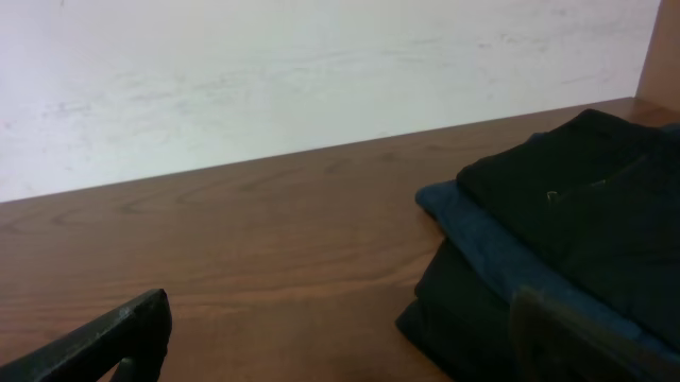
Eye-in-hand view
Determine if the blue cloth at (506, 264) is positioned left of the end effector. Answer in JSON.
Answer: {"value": false}
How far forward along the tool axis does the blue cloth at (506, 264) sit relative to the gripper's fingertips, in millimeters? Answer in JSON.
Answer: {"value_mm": 157}
